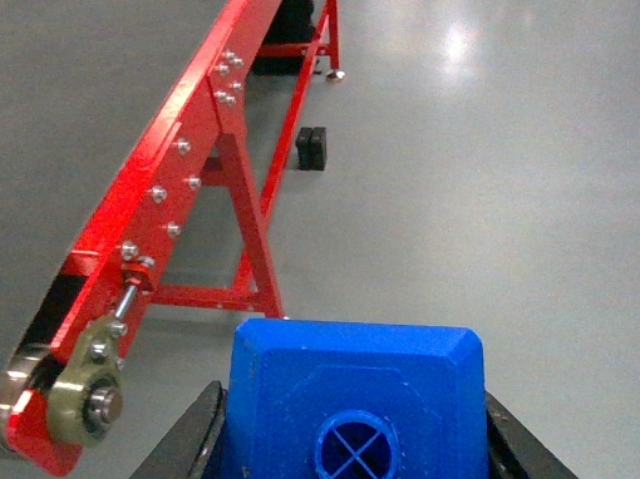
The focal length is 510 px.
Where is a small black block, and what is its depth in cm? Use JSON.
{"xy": [315, 148], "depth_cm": 178.9}
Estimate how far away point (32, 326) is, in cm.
43.5
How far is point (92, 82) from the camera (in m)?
0.693
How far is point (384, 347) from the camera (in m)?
0.081
